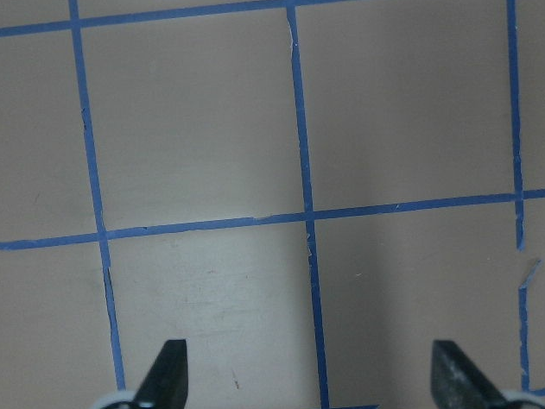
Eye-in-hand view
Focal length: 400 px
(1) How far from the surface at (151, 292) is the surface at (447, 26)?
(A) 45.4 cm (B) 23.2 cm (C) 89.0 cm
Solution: A
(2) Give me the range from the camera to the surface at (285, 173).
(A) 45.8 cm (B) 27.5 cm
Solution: A
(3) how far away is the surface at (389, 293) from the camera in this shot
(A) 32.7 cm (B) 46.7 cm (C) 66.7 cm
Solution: B
